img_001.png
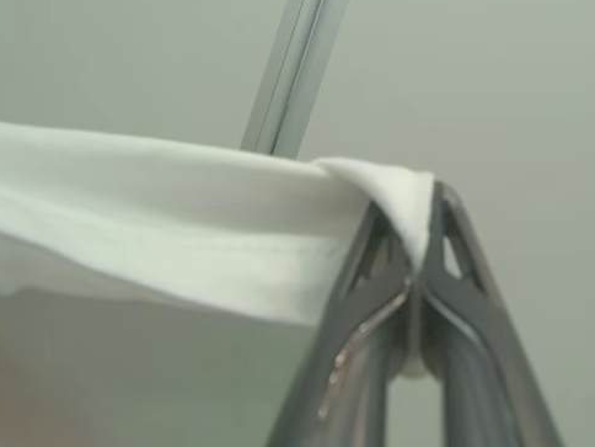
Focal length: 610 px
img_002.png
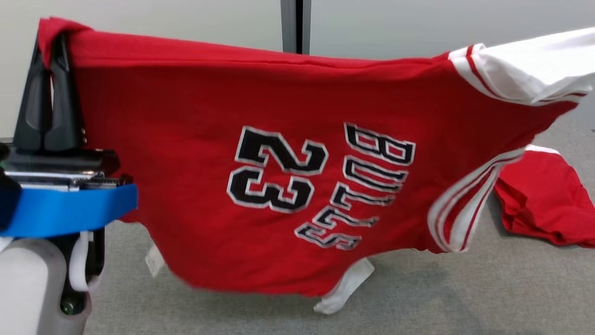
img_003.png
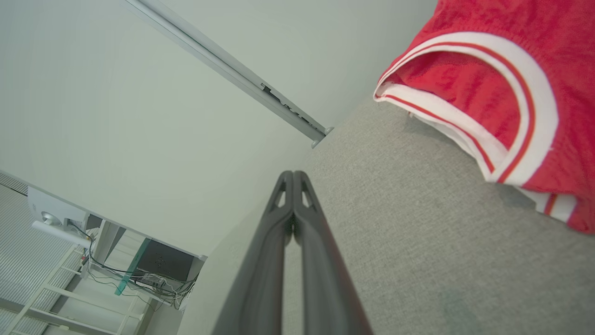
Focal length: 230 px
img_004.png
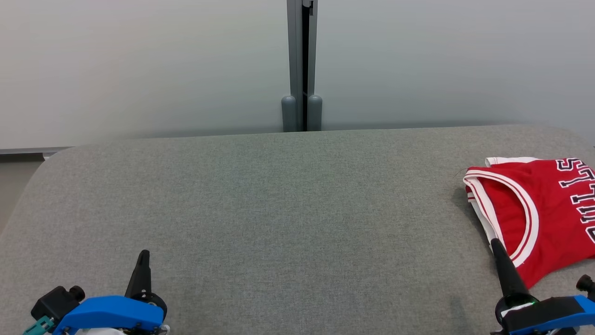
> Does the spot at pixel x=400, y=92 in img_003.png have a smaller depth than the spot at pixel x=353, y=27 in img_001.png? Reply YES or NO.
YES
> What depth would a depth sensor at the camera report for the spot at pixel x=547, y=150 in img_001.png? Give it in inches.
26.0 inches
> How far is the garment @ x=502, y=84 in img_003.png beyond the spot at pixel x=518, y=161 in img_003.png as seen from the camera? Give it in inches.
0.9 inches
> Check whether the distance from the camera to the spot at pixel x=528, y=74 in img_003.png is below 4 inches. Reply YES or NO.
NO
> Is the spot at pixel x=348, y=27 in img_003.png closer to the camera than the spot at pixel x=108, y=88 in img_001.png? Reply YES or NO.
YES
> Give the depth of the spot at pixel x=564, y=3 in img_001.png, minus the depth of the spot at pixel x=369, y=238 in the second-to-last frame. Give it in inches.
16.4 inches
